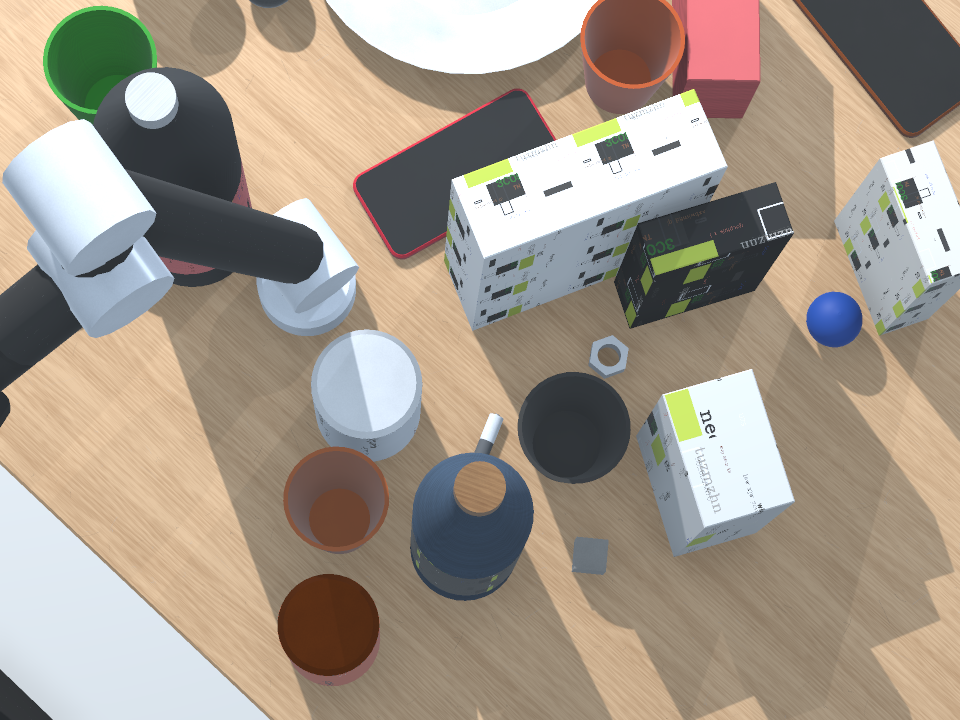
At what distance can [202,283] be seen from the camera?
5.513 feet

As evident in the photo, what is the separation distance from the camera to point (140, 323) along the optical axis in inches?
66.20

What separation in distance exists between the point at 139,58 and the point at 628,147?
38.6 centimetres

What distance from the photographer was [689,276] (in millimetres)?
1568

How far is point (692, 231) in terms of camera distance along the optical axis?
1.533m

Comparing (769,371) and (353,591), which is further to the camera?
(769,371)

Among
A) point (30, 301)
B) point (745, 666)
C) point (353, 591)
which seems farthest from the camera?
point (745, 666)

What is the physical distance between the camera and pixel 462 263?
1.594m

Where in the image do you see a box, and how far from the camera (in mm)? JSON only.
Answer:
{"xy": [713, 463], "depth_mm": 1508}

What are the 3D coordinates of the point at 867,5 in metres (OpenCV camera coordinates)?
(0.286, -0.261, 1.739)

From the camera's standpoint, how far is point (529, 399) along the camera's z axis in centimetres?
160.4

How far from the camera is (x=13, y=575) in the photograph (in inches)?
96.32

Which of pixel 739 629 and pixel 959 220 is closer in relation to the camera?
pixel 959 220

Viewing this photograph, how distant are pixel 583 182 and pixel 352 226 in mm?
267

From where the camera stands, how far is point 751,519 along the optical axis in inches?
60.67

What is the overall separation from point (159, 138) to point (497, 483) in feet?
0.958

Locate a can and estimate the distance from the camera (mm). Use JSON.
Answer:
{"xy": [329, 629], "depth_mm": 1523}

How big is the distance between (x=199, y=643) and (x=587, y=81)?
0.483 metres

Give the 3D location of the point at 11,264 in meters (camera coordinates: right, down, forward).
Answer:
(-0.335, -0.068, 1.686)
